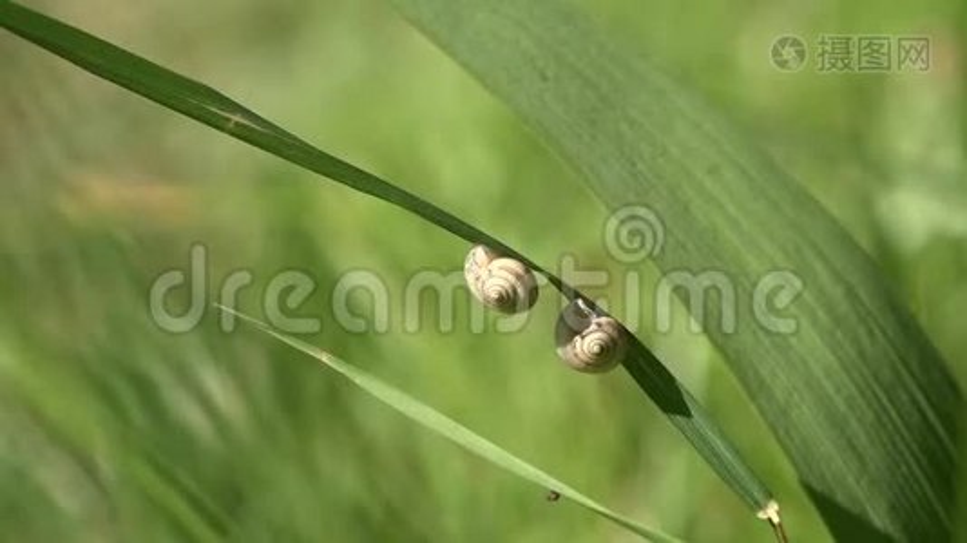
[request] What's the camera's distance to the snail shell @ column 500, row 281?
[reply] 0.411 meters
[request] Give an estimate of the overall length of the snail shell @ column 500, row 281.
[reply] 0.012 meters
